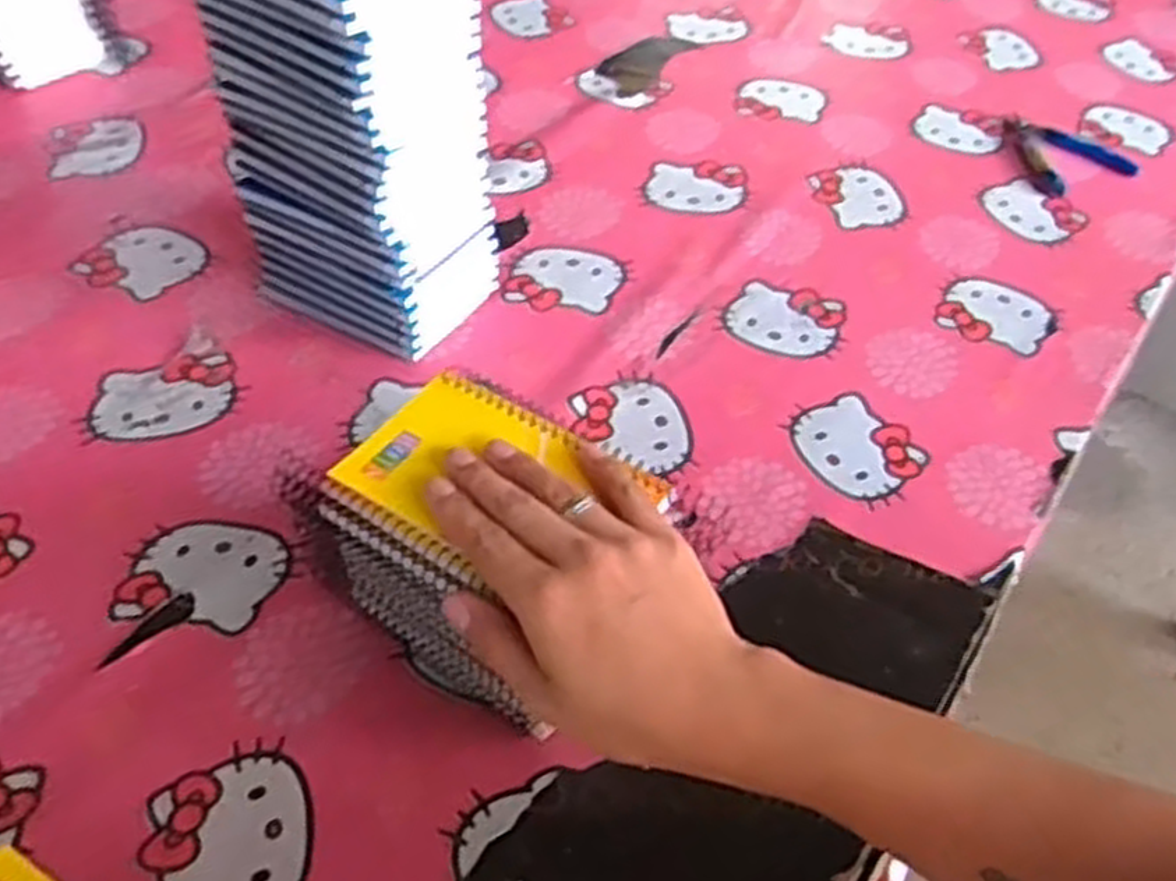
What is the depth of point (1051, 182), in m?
0.910
